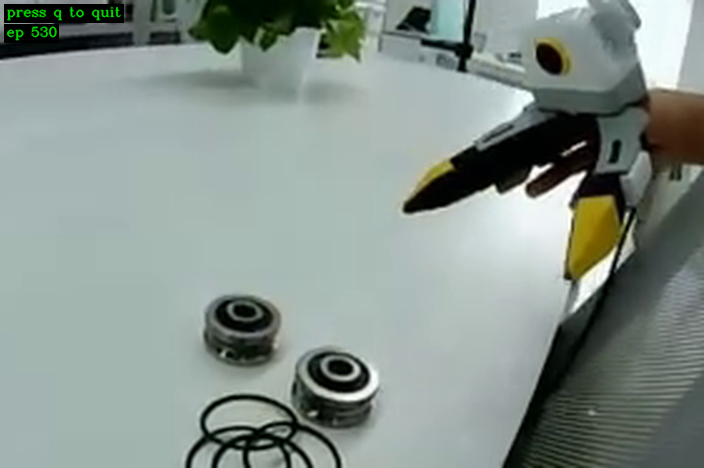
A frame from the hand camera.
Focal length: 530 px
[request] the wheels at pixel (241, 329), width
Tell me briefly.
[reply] I'd put it at 40mm.
